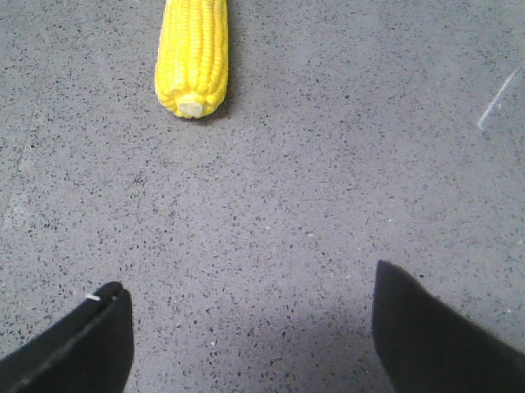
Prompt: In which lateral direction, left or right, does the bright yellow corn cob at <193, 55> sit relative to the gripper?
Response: left

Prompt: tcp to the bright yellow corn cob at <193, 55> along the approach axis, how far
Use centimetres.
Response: 20.9

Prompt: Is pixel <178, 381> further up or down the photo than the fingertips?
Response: down

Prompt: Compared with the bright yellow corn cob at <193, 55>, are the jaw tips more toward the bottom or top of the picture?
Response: bottom

